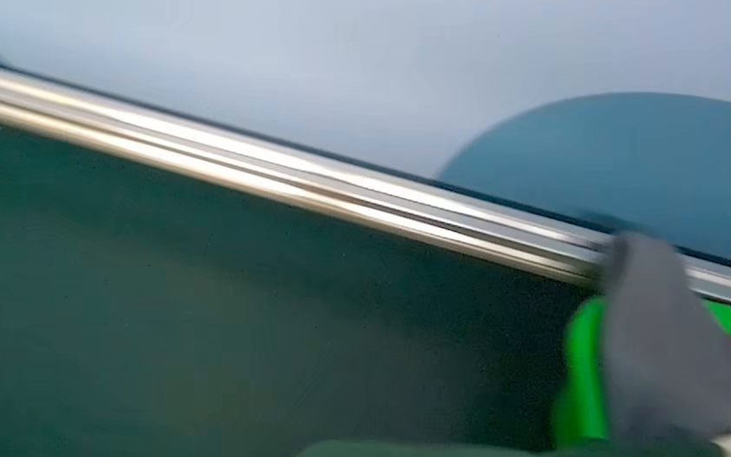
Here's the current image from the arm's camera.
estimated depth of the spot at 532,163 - 0.49 meters
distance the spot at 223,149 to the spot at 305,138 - 0.07 meters
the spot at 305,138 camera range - 0.50 meters
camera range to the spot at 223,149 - 0.48 meters
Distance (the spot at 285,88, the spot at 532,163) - 0.19 meters
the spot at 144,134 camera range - 0.47 meters
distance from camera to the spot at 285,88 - 0.46 meters
